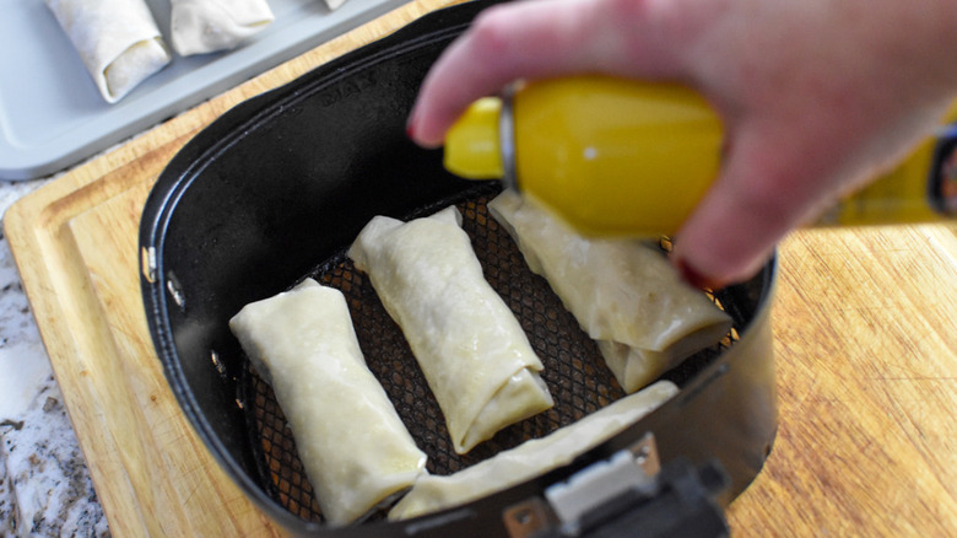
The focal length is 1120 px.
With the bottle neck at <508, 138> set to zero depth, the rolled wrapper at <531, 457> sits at 9.8 centimetres.
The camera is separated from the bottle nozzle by 31.0 centimetres.
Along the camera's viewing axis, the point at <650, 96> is 29.2 centimetres out.
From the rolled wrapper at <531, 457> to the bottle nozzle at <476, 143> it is 14.0 centimetres.
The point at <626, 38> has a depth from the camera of 28.2 centimetres.
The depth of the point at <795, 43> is 27.0 centimetres.
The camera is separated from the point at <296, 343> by 46.2 centimetres.
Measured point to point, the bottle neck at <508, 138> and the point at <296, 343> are 19.0 centimetres apart.
